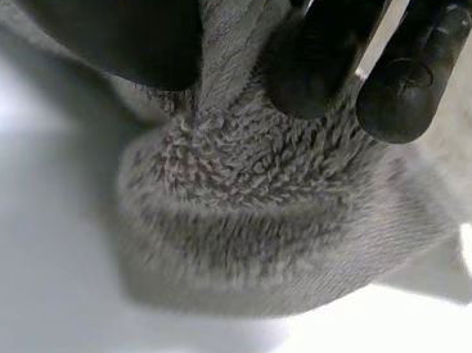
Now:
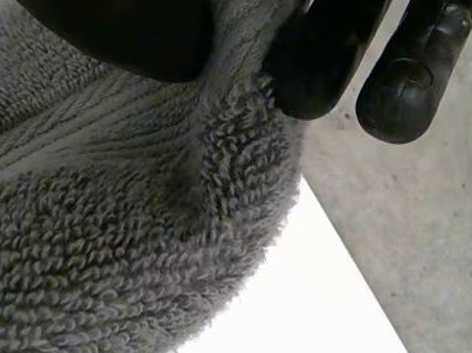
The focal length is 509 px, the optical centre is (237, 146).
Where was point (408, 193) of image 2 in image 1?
out of view
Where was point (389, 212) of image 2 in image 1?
out of view
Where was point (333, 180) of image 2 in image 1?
out of view
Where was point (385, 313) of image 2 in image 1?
out of view
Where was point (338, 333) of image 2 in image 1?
out of view
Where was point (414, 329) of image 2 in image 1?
out of view
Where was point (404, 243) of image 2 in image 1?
out of view
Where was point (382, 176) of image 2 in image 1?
out of view
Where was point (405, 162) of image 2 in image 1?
out of view
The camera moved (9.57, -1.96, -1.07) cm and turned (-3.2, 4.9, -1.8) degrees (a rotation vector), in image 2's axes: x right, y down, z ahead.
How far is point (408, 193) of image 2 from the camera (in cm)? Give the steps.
Match in image 1: out of view, so can't triangulate
Estimated depth ≈ 51.9 cm
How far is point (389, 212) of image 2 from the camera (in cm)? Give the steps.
Match in image 1: out of view, so can't triangulate
Estimated depth ≈ 53.0 cm
